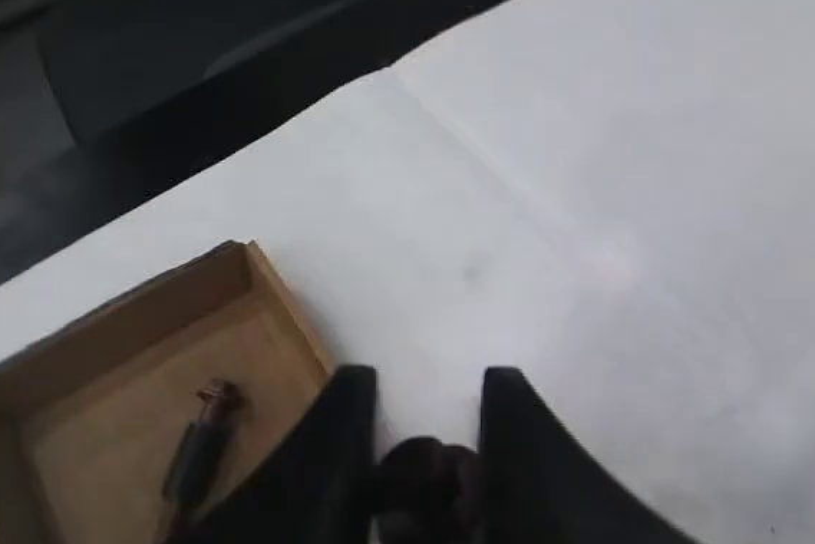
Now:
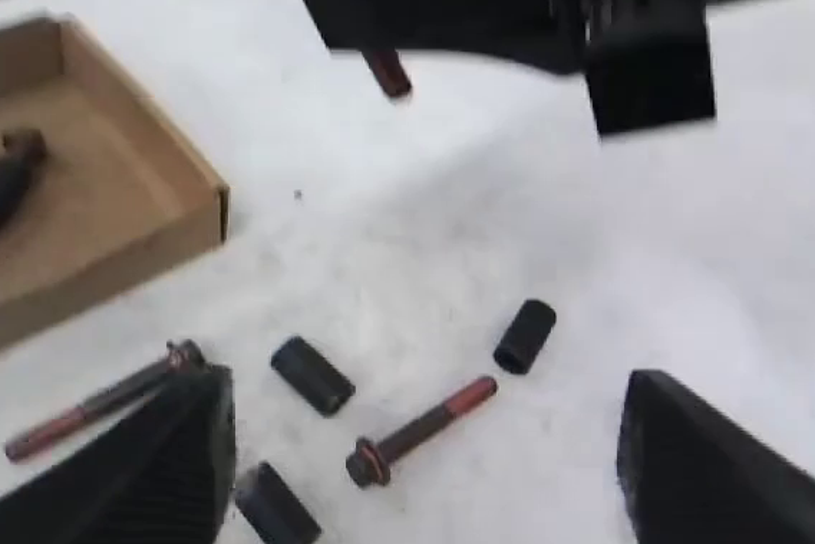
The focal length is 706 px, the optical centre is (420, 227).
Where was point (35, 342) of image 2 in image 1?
out of view
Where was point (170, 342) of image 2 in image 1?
out of view
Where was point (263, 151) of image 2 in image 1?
[441, 375]
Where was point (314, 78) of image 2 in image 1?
[493, 265]
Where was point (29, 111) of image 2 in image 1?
[220, 338]
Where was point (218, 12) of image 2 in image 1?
[392, 181]
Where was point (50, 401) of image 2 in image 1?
out of view
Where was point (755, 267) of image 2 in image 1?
out of view
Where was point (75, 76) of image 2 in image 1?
[259, 294]
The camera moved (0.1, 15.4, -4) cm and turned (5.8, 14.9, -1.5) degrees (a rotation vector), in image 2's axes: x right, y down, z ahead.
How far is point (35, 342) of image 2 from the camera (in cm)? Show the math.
In image 1: out of view, so can't triangulate
Estimated depth ≈ 29.2 cm
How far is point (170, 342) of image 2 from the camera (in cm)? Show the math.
In image 1: out of view, so can't triangulate
Estimated depth ≈ 30.0 cm
